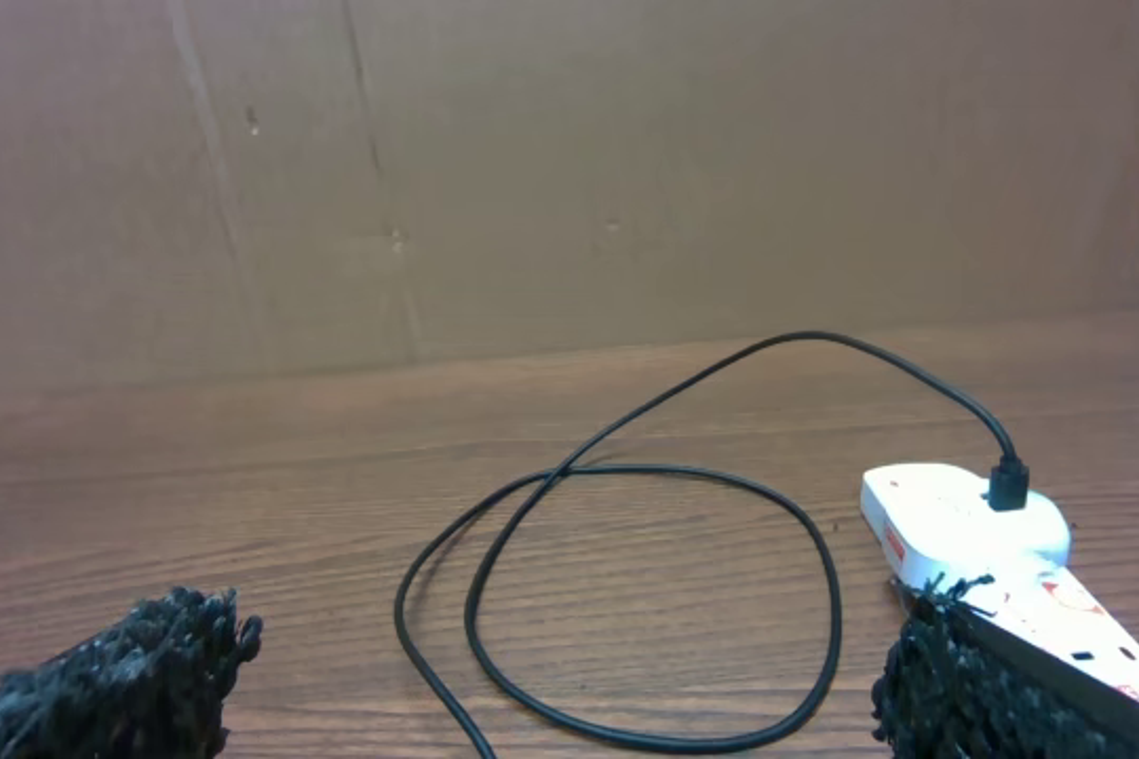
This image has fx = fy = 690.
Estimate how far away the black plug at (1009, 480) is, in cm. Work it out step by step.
Physical size ≈ 2.4 cm
Opposite edges: (1006, 512), (1012, 457)
Size in the image = √((1012 - 1006)² + (512 - 457)²) = 55 px
Depth = focal length × physical size / size in the image = 690 × 2.4 / 55 = 30.1 cm
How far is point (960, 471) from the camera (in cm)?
34.1
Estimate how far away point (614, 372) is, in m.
0.592
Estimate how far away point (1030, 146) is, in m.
0.557
